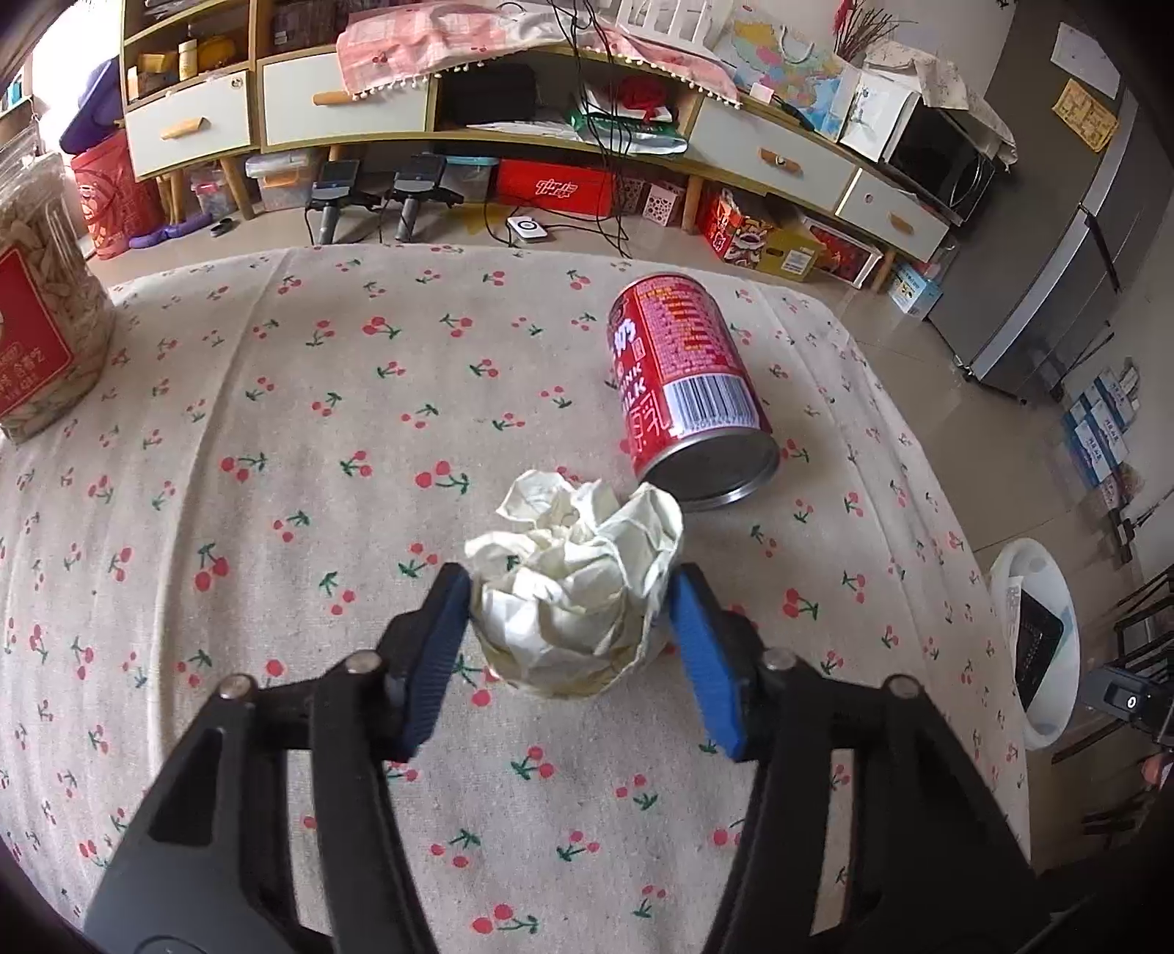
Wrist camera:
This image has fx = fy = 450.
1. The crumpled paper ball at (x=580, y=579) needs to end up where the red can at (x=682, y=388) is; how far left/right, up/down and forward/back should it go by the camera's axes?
1.3 inches right; 1.9 inches up; 1.5 inches forward
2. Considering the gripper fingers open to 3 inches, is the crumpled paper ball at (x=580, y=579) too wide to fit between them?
No
